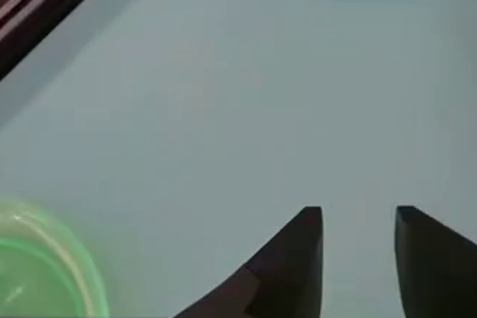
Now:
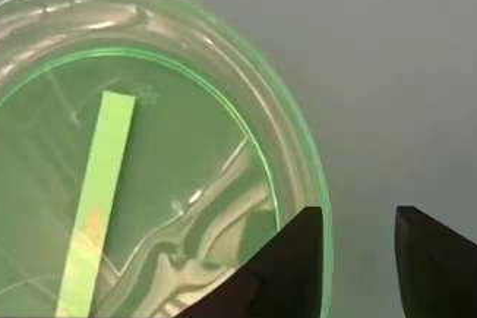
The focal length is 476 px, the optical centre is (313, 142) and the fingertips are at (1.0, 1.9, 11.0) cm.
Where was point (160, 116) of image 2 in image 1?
[6, 281]
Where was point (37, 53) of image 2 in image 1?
out of view
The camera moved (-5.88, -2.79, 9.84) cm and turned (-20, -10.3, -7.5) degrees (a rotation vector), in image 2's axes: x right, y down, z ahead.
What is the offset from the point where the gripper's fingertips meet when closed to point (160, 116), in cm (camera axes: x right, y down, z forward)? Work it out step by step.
Same point in image 1: (6, 281)
Lens distortion: too large to triangulate
Estimated depth ≈ 15.0 cm
Right of the camera = (x - centre x) × depth / focal length = (160 - 313) × 15.0 / 476 = -4.8 cm
Down from the camera = (y - centre y) × depth / focal length = (116 - 142) × 15.0 / 476 = -0.8 cm
Offset = (right, down, depth) - fingertips = (-4.8, -0.8, 15.0) - (1.0, 1.9, 11.0) = (-5.8, -2.7, 4.0) cm
If I closed now, would that point be between the fingertips? no
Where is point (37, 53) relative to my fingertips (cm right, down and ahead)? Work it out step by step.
Same point in image 1: out of view, so can't triangulate
Estimated depth ≈ 16.1 cm
Right of the camera = (x - centre x) × depth / focal length = (37 - 313) × 16.1 / 476 = -9.3 cm
Down from the camera = (y - centre y) × depth / focal length = (53 - 142) × 16.1 / 476 = -3.0 cm
Offset = (right, down, depth) - fingertips = (-9.3, -3.0, 16.1) - (1.0, 1.9, 11.0) = (-10.3, -4.9, 5.1) cm
If I closed now, would that point be between the fingertips? no
